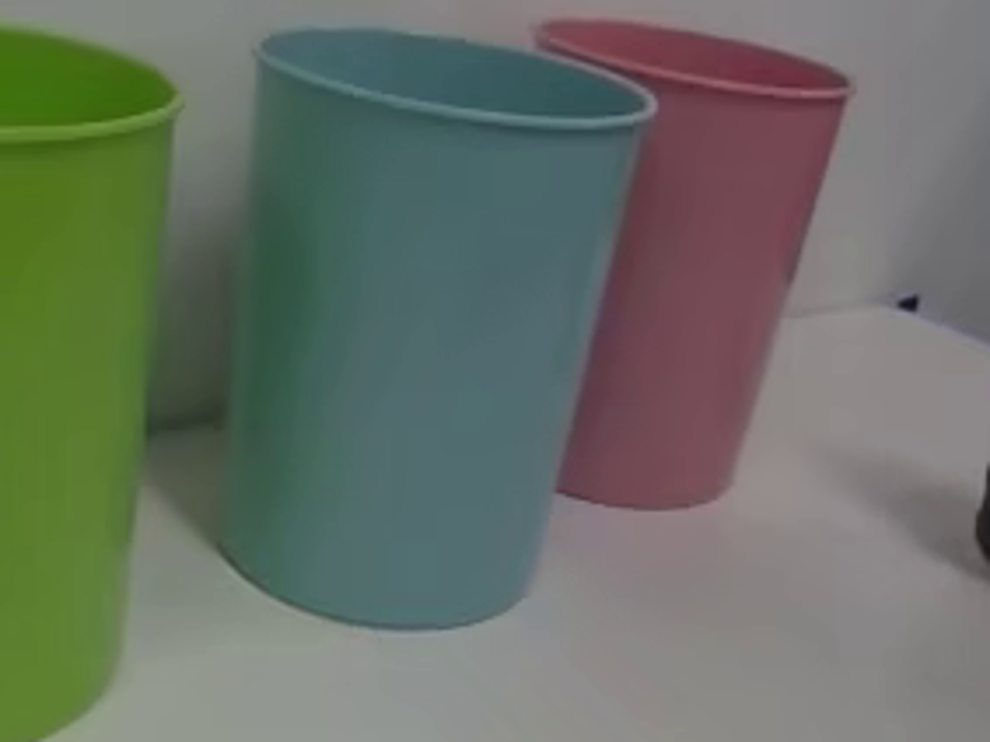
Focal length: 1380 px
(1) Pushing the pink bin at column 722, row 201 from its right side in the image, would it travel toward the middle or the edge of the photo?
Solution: The middle.
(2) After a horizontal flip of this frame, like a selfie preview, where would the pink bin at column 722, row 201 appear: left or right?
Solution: Left.
